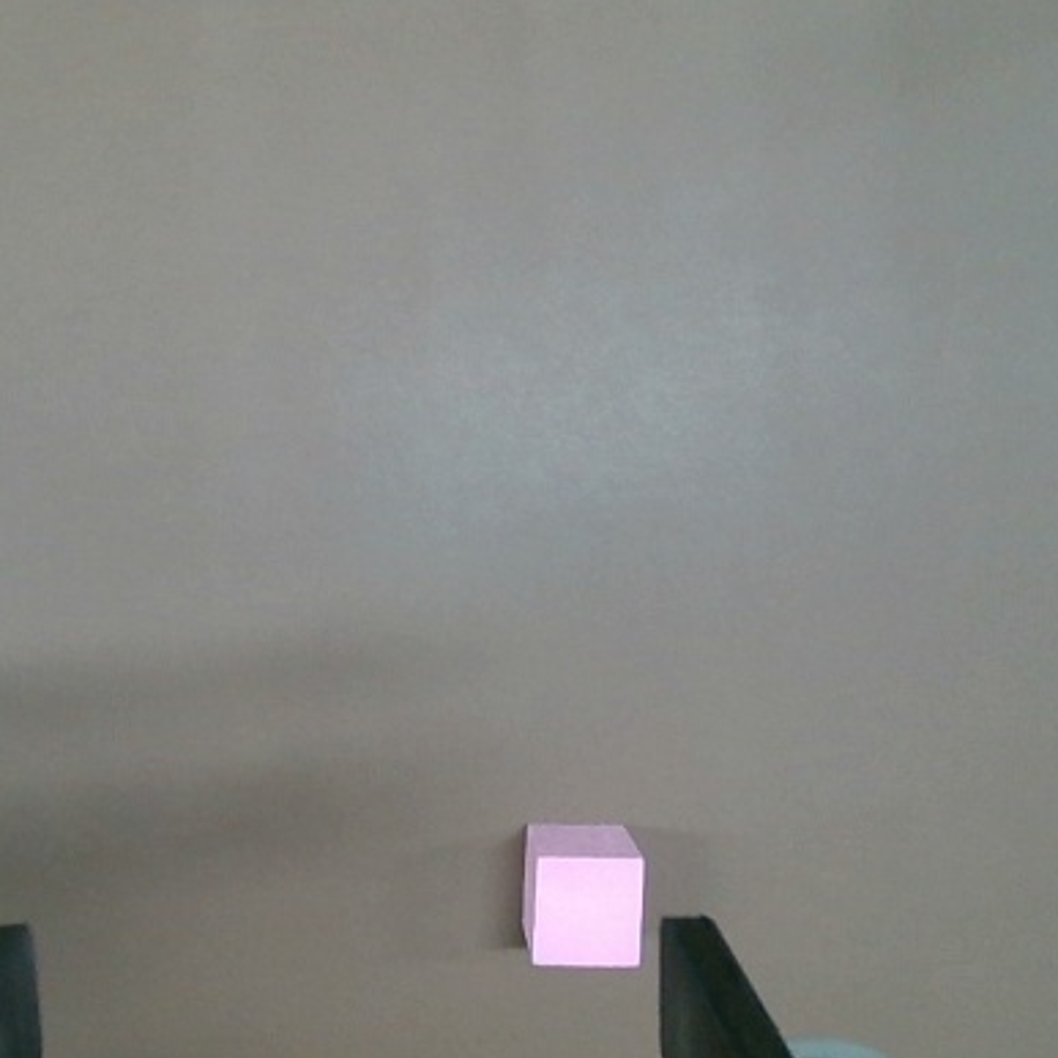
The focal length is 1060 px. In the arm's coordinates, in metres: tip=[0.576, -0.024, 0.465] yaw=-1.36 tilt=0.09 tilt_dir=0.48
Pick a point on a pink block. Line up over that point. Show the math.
Pink block: at (583, 870)
Where the gripper would land: (417, 625)
Error right in the image ≈ 0.091 m
Error up in the image ≈ -0.131 m
Image right, in the arm's axes = (cos(yaw), sin(yaw)) = (cos(-1.36), sin(-1.36)) = (0.209, -0.978)
Image up, in the arm's axes = (-sin(yaw), cos(yaw)) = (0.978, 0.209)
Move = error right × image right + error up × image up = 0.091 × (0.209, -0.978) + (-0.131) × (0.978, 0.209) = (-0.109, -0.116) m
Target = tip + move = (0.576, -0.024) + (-0.109, -0.116) = (0.467, -0.140) m
Distance to move = √((-0.109)² + (-0.116)²) = 0.159 m
Lined up already (within 0.02 m)? 0.159 ≥ 0.02, so no
